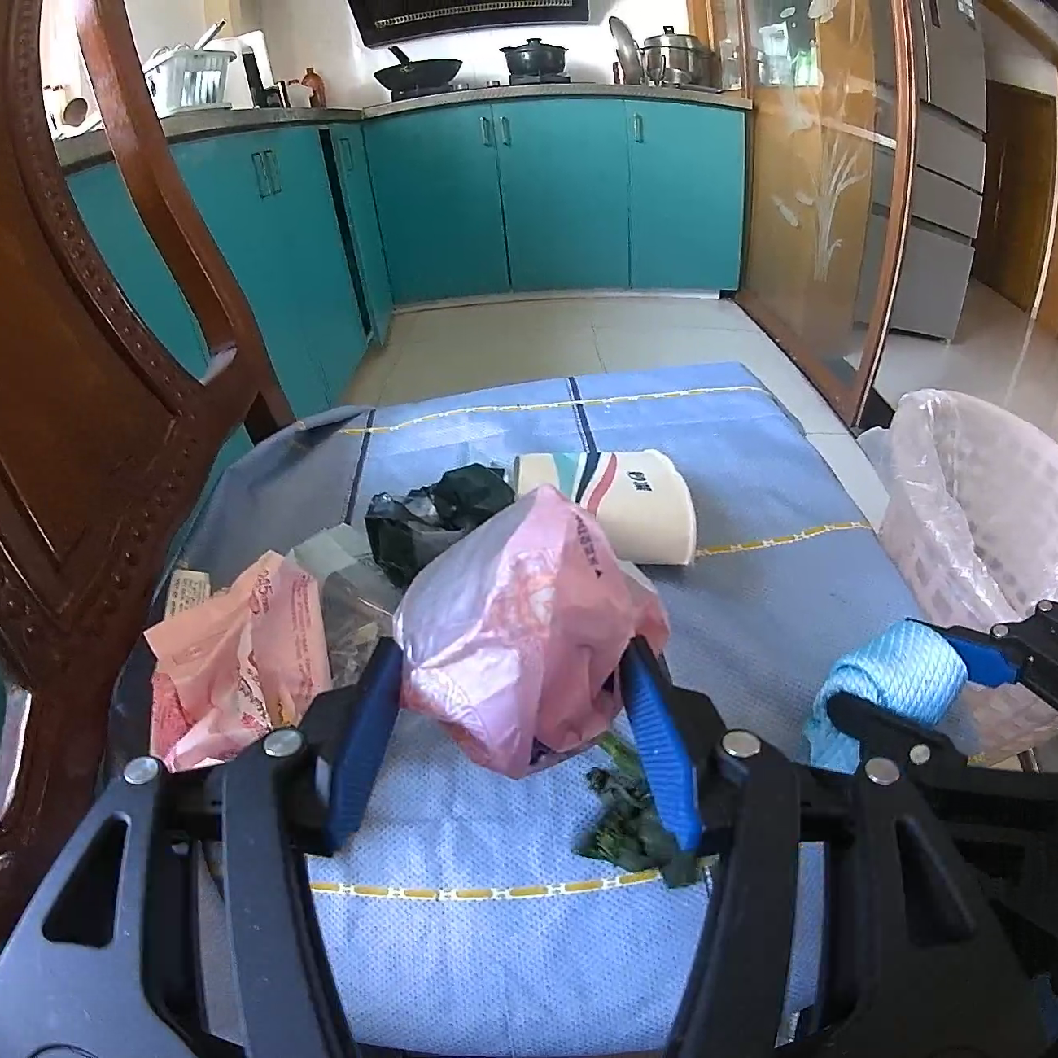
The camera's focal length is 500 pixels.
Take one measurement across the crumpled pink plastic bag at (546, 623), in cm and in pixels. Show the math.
True size: about 5.3 cm
Endpoints: (434, 719), (620, 561)
Size in pixels = sqrt((620 - 434)^2 + (719 - 561)^2) = 244 px
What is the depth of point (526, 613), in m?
0.092
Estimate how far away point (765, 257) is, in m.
1.320
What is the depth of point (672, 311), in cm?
152.6
